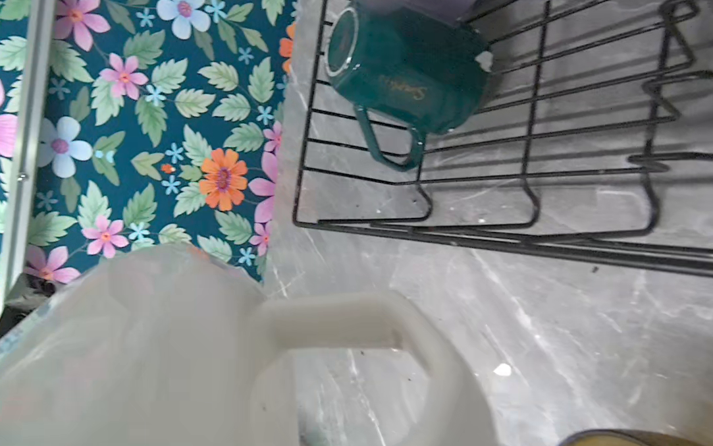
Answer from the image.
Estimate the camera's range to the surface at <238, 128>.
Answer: It's about 80.7 cm away.
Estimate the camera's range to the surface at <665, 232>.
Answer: It's about 28.9 cm away.
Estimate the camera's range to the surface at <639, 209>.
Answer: It's about 30.1 cm away.
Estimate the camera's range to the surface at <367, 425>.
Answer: It's about 47.2 cm away.
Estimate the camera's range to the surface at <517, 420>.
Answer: It's about 34.0 cm away.
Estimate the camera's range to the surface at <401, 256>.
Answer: It's about 46.8 cm away.
